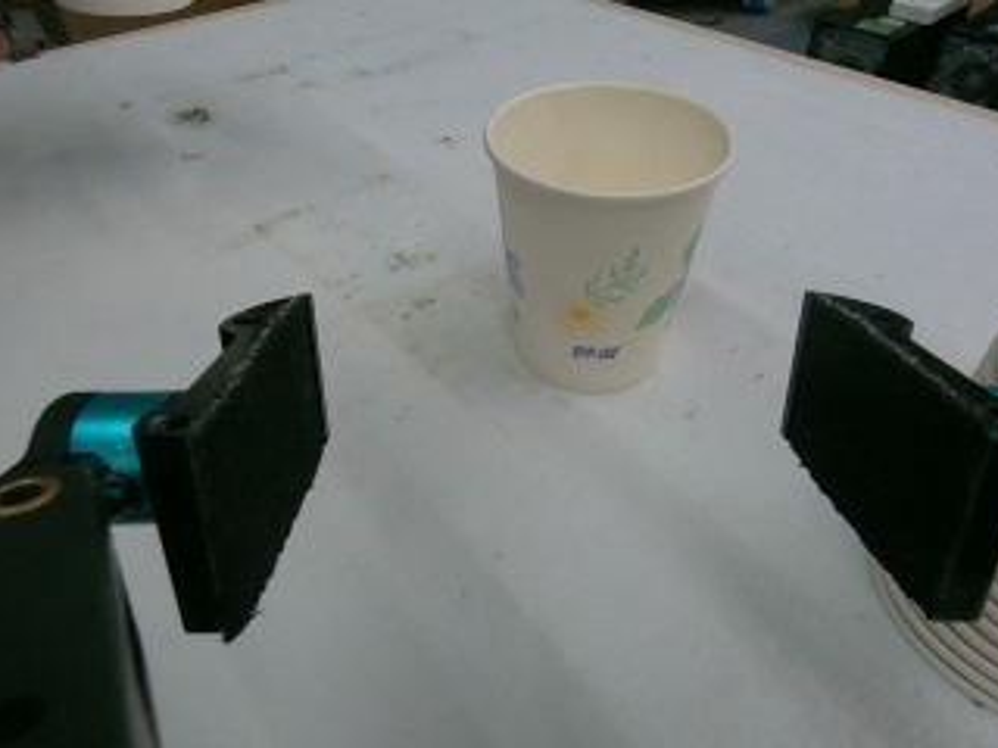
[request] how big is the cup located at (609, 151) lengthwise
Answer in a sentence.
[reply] The object referred to as the cup located at (609, 151) is roughly 9.7 cm long.
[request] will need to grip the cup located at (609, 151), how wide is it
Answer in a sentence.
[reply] The span of the cup located at (609, 151) from edge to edge is 5.7 cm.
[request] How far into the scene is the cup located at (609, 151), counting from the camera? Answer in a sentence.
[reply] The estimated depth of the cup located at (609, 151) from the camera is 22.7 cm.
